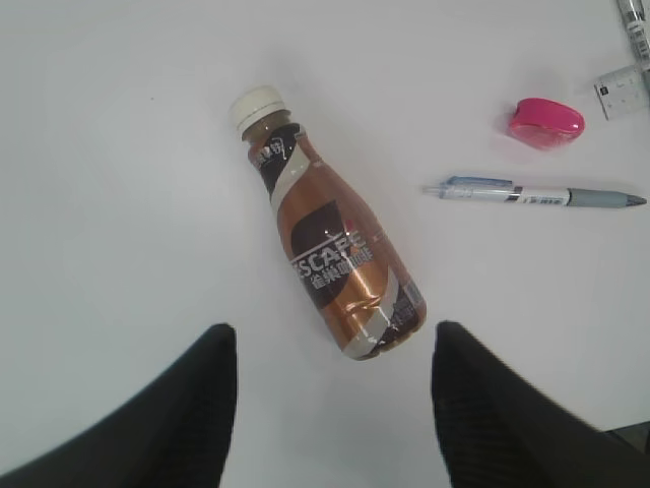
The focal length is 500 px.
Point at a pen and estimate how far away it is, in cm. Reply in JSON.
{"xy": [459, 187], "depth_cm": 32.3}
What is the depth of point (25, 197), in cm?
31.5
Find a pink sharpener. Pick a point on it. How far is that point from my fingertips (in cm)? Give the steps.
Where the fingertips would meet: pixel (334, 359), depth ~ 12.0 cm
Pink sharpener: pixel (544, 124), depth ~ 30.6 cm
Forward = object depth - fingertip depth = 30.6 - 12.0 = 18.6 cm
Right of the fingertips ~ 13.1 cm
Down from the fingertips ~ -9.4 cm
Straight-line distance = sqrt(forward**2 + right**2 + down**2) = sqrt(18.6**2 + 13.1**2 + (-9.4)**2) = 24.6 cm
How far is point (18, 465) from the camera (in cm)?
31.3
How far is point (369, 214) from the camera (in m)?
0.287
